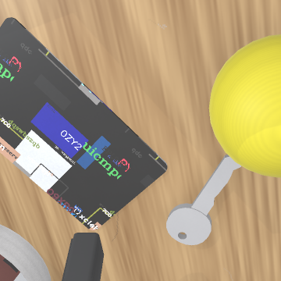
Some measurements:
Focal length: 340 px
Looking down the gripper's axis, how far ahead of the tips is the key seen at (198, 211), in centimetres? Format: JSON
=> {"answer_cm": 1.8}
